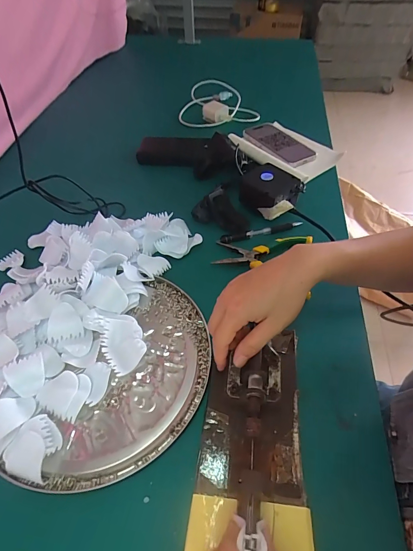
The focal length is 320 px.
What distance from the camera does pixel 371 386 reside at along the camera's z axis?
355mm

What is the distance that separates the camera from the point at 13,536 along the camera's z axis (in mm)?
279

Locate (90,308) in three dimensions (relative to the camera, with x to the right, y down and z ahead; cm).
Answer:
(-14.7, 4.2, 40.8)

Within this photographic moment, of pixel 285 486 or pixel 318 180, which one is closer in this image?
pixel 285 486

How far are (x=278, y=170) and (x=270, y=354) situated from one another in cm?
32.1

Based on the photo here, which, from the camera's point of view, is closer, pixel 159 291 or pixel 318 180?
pixel 159 291

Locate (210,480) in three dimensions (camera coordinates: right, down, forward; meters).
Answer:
(0.003, 0.193, 0.297)

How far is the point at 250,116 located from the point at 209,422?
68.5 cm

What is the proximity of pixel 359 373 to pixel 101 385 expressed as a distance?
0.30m

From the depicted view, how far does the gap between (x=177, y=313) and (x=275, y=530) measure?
0.25 metres

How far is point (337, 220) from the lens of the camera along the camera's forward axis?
61.0 cm

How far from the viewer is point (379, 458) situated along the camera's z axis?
313 millimetres

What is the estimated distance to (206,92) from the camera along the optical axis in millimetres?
920

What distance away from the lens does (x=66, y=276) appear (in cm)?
43.5

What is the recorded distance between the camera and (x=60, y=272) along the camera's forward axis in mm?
443

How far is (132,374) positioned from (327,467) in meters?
0.23

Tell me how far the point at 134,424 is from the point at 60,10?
914mm

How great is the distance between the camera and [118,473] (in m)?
0.31

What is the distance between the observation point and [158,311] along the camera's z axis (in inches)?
16.67

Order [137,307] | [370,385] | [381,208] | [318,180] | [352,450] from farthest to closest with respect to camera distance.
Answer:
1. [381,208]
2. [318,180]
3. [137,307]
4. [370,385]
5. [352,450]

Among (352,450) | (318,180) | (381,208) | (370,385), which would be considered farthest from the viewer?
(381,208)

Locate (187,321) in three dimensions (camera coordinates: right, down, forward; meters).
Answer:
(-0.025, 0.059, 0.412)

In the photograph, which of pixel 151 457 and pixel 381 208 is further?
pixel 381 208
